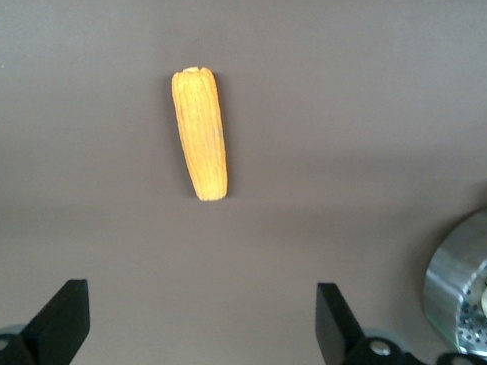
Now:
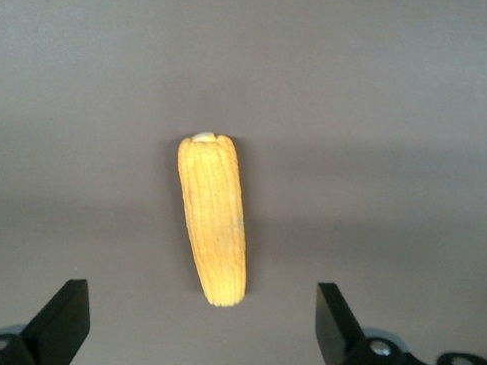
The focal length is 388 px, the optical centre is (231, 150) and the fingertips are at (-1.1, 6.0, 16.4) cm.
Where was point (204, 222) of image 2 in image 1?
[193, 132]
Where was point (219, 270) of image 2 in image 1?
[206, 170]
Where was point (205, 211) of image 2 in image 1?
[193, 123]
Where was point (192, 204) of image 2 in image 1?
[183, 119]
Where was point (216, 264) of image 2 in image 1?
[203, 165]
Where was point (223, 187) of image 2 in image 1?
[206, 105]
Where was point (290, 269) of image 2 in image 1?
[262, 174]
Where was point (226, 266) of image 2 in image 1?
[211, 167]
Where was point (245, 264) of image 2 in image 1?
[226, 167]
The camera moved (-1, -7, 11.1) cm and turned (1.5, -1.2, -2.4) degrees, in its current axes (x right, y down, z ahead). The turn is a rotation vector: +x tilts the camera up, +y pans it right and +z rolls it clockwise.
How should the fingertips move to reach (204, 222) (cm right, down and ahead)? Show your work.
Match in image 1: (193, 132)
Lens distortion: small
With the camera's turn undone = (193, 132) rotated by (-1.5, 1.2, 2.4) degrees = (202, 141)
Disparity in y = 141 - 222 = -81 px
Pixels from centre = 141 - 150 = -9 px
Depth = (focal length * move down - pixels from centre * move ahead) / disparity = (388 * (-7) - (-9) * 11.1) / (-81) = (-2716 - (-99.9)) / (-81) = -2616.1 / (-81) = 32.3 cm
Right of the camera = (x - centre x) * depth / focal length = (204 - 231) * 32.3 / 388 = -2.2 cm
Down from the camera = (y - centre y) * depth / focal length = (222 - 150) * 32.3 / 388 = 6.0 cm
From the fingertips = (right, down, depth) - fingertips = (-2.2, 6.0, 32.3) - (-1.1, 6.0, 16.4) = (-1.1, 0.0, 15.9) cm
Between the fingers? no
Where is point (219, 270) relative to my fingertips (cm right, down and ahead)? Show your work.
Match in image 1: (206, 170)
Lens distortion: small
With the camera's turn undone = (206, 170) rotated by (-1.5, 1.2, 2.4) degrees = (213, 179)
Disparity in y = 179 - 270 = -91 px
Pixels from centre = 179 - 150 = 29 px
Depth = (focal length * move down - pixels from centre * move ahead) / disparity = (388 * (-7) - 29 * 11.1) / (-91) = (-2716 - 321.9) / (-91) = -3037.9 / (-91) = 33.4 cm
Right of the camera = (x - centre x) * depth / focal length = (219 - 231) * 33.4 / 388 = -1.0 cm
Down from the camera = (y - centre y) * depth / focal length = (270 - 150) * 33.4 / 388 = 10.3 cm
From the fingertips = (right, down, depth) - fingertips = (-1.0, 10.3, 33.4) - (-1.1, 6.0, 16.4) = (0.1, 4.3, 17.0) cm
Between the fingers? no
